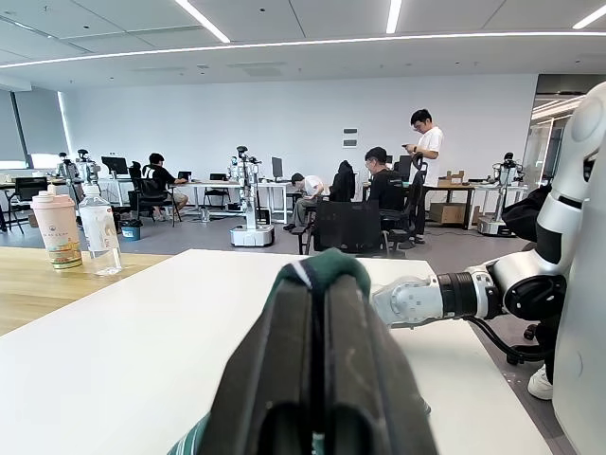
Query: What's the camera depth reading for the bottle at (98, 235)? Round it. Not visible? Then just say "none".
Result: 0.64 m.
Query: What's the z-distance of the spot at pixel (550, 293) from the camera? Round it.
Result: Depth: 0.30 m.
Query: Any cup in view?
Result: yes
